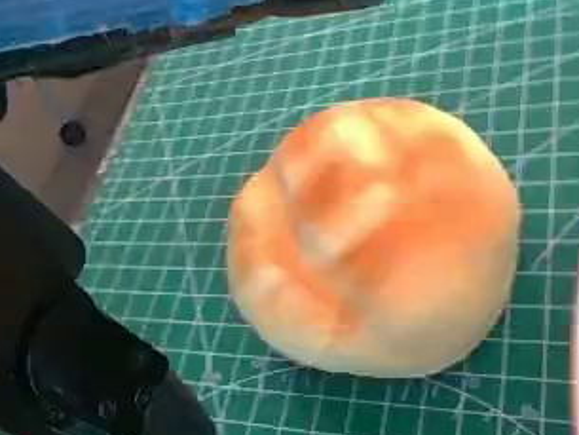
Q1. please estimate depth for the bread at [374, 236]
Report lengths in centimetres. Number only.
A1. 17.4

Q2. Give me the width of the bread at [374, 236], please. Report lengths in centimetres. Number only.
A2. 7.2

